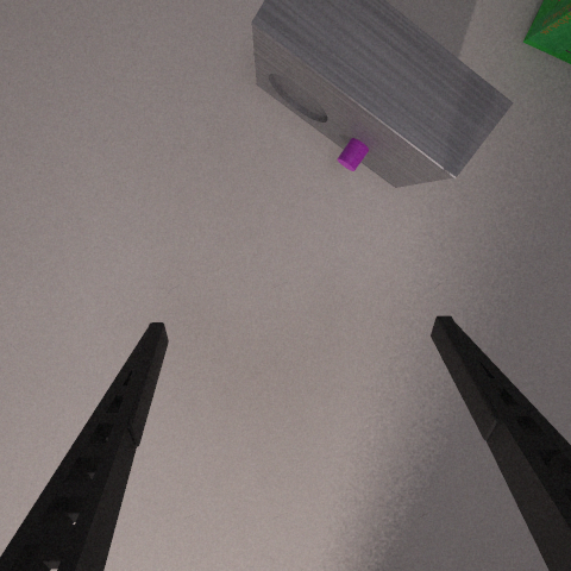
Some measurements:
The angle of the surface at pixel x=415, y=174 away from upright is 0 degrees.
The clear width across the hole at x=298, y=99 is 0.04 metres.
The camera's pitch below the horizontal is 78 degrees.
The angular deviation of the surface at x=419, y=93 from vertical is 90 degrees.
